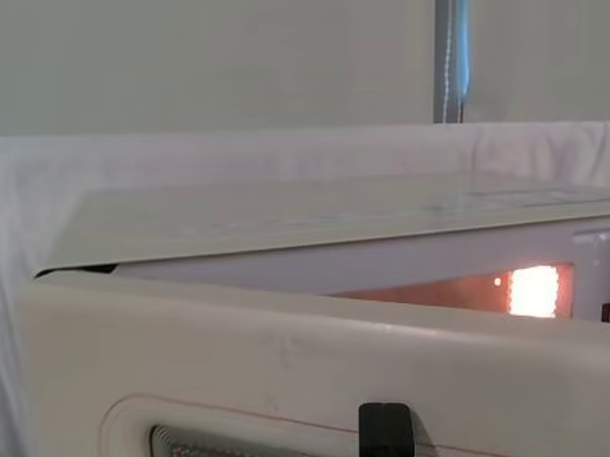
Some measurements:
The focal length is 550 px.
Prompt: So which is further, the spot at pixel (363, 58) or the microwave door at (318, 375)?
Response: The spot at pixel (363, 58)

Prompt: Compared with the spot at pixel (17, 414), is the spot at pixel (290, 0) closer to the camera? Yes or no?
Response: No

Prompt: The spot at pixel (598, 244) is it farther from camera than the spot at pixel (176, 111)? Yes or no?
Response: No

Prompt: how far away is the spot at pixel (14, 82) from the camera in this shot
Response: Approx. 75.3 centimetres

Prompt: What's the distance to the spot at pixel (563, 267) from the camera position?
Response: Approx. 31.7 centimetres

